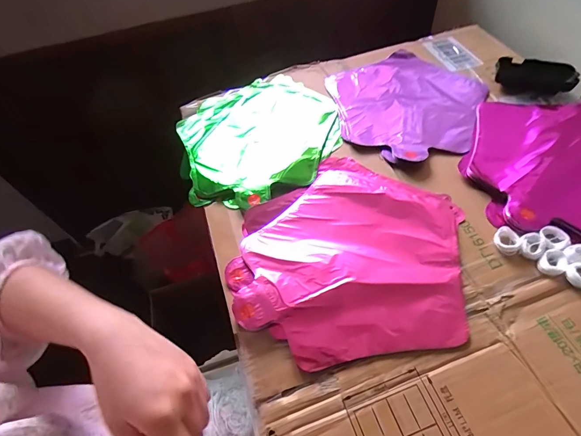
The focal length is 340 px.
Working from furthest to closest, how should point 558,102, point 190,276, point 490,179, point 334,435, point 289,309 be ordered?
point 190,276 → point 558,102 → point 490,179 → point 289,309 → point 334,435

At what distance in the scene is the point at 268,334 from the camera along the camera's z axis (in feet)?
1.141

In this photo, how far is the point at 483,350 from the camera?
315mm

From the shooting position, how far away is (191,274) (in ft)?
2.997

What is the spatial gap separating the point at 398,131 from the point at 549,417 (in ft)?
1.187

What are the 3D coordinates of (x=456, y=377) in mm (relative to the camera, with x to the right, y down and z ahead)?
(149, 144, 305)

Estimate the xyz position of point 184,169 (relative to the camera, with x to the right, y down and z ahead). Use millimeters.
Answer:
(-161, -73, 521)

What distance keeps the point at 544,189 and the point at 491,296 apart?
16.2 cm

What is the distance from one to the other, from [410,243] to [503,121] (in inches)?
10.44

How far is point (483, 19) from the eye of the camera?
3.160 ft

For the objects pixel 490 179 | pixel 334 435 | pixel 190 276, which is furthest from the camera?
pixel 190 276

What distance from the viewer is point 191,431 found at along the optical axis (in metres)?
0.257

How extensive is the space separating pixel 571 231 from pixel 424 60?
1.248ft

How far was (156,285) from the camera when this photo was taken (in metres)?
0.912

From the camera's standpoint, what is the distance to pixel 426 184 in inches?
17.22

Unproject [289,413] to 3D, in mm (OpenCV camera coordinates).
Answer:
(-1, 177, 307)

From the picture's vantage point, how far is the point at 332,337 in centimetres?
33.1

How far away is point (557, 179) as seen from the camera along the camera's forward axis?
41.5cm

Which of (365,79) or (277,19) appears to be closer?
(365,79)

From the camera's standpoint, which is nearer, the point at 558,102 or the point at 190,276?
the point at 558,102

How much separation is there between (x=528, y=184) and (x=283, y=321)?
1.100 feet

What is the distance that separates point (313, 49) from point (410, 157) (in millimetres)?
789

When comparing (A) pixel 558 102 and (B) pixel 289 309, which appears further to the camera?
(A) pixel 558 102
